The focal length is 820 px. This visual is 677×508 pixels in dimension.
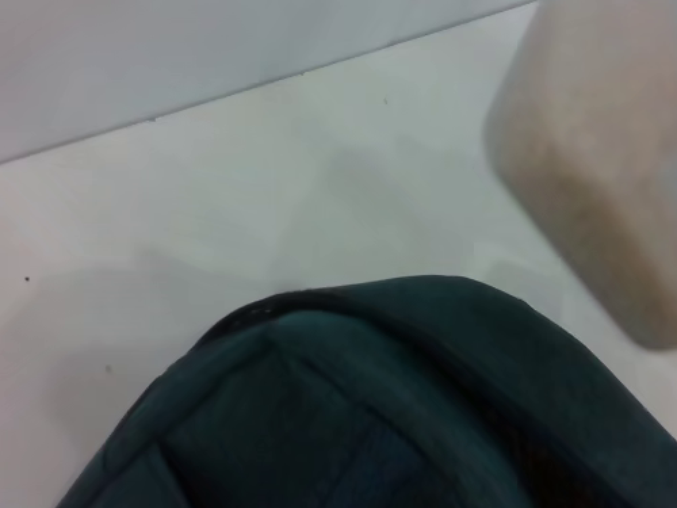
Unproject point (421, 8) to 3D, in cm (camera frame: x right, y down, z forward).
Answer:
(6.4, -18.9, 63.3)

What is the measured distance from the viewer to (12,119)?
407mm

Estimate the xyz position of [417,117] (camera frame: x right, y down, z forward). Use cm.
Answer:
(5.8, -10.0, 60.1)

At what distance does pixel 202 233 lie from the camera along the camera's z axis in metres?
0.451

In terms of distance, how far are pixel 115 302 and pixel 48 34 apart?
129mm

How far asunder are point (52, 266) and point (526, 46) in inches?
18.81

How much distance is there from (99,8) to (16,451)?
20.3cm

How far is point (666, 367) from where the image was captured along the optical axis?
1.743 ft

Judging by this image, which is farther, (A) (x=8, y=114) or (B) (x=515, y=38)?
(B) (x=515, y=38)

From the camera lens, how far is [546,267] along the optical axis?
21.61 inches

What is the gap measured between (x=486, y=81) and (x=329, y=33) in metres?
0.167

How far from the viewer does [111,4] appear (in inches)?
15.50

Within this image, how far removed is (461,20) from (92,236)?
0.413m

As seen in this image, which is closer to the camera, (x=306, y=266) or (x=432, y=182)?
(x=306, y=266)

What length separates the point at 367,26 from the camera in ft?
1.946

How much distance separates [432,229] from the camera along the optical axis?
0.529 metres

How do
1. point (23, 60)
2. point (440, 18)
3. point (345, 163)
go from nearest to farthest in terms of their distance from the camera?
point (23, 60) < point (345, 163) < point (440, 18)

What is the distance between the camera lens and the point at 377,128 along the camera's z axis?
1.884 feet

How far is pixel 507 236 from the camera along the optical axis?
21.81 inches

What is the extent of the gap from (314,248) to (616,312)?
21.3cm

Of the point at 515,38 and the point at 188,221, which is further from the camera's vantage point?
the point at 515,38

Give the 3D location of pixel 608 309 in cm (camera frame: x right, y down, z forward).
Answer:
(17.8, 3.7, 54.8)

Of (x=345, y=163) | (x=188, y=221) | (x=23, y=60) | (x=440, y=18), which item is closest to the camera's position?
(x=23, y=60)
